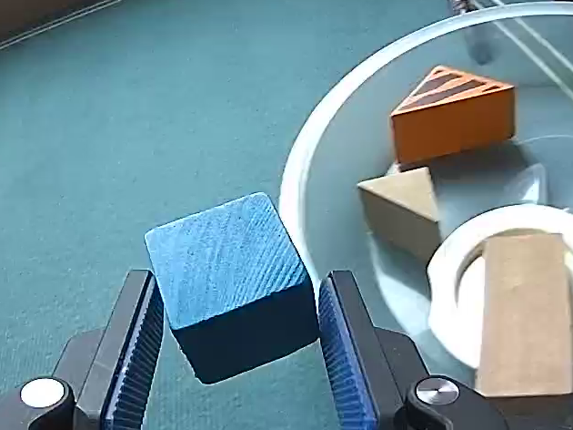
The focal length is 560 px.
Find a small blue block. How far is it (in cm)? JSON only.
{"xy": [234, 281], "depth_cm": 11.1}
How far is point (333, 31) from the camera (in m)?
0.360
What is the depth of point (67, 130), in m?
0.364
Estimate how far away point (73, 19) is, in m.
0.518
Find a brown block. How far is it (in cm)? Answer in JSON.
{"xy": [457, 109], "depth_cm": 23.0}
